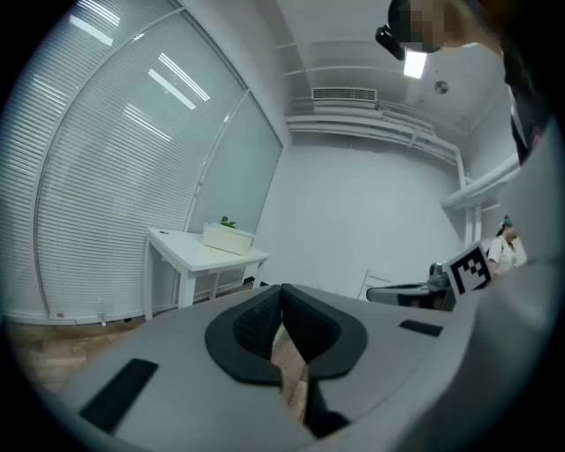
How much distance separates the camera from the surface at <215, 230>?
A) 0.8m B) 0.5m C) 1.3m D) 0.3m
A
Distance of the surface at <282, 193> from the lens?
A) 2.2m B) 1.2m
A
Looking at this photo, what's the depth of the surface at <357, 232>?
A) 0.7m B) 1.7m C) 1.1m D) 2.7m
B
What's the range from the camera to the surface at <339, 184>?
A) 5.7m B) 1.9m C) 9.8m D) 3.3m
B
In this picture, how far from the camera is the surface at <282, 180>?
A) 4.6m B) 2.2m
B
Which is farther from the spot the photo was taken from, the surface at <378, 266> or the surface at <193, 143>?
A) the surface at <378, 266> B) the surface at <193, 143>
A
